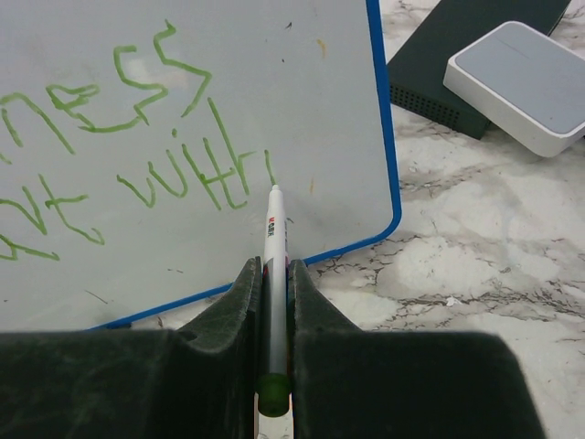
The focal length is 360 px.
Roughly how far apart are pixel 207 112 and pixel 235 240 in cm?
8.1

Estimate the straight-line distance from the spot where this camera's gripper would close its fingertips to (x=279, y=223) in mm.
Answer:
26

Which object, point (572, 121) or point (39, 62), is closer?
point (39, 62)

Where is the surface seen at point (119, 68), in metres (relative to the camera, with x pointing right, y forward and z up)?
(-0.079, 0.160, 0.069)

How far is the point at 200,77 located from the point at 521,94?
0.220 metres

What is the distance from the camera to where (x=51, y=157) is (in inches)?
6.98

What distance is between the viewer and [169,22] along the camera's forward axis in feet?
0.498

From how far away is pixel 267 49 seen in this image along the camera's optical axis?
6.43 inches

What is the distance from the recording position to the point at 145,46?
0.156 m

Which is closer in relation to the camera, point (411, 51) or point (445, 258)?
point (445, 258)

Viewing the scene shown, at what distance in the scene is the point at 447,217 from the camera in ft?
0.882

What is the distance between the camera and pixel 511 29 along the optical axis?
275mm

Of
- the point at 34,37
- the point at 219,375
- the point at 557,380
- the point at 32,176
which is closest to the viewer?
the point at 219,375

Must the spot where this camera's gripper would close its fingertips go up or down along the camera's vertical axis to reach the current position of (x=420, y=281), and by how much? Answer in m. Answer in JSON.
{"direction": "down", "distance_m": 0.022}

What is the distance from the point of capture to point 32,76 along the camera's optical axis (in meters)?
0.155

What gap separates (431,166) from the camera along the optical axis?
28.9 cm

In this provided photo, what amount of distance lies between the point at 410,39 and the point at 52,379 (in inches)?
14.21

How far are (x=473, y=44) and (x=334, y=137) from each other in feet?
0.563

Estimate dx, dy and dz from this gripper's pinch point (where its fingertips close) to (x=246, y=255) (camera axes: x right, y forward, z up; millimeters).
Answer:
(-26, 84, -2)

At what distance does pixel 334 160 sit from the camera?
0.201 meters

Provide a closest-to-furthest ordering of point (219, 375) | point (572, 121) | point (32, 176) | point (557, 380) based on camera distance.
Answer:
point (219, 375)
point (32, 176)
point (557, 380)
point (572, 121)

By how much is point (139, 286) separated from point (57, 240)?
0.190ft

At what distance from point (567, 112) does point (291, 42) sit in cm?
19.8

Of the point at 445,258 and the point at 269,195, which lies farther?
the point at 445,258

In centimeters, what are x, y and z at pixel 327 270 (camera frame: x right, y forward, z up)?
(2.4, 26.7, -3.6)

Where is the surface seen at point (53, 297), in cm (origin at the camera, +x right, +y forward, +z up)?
(-15.8, 23.1, -4.9)

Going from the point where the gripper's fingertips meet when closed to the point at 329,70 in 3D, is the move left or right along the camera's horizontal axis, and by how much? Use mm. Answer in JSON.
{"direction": "right", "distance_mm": 22}
